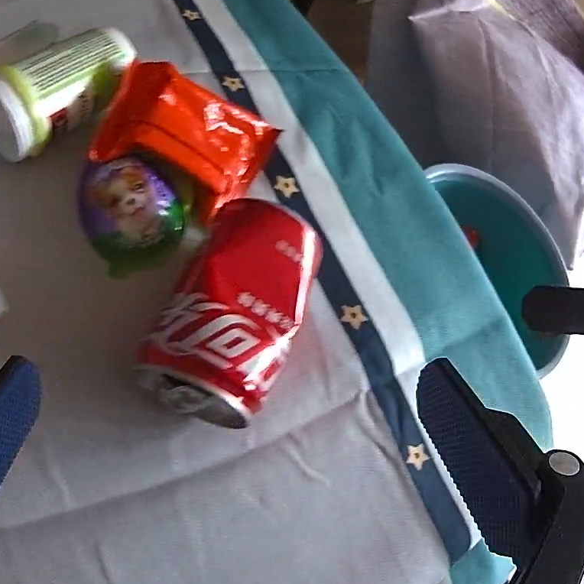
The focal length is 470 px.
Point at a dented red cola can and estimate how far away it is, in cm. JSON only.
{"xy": [235, 312], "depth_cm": 18.5}
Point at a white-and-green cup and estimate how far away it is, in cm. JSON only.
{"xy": [53, 90], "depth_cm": 22.6}
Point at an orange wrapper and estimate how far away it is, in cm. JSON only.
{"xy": [185, 128], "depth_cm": 24.3}
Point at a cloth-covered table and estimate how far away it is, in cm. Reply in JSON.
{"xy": [162, 540], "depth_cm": 17.5}
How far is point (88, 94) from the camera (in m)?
0.244
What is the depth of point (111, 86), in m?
0.255
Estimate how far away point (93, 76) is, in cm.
24.3
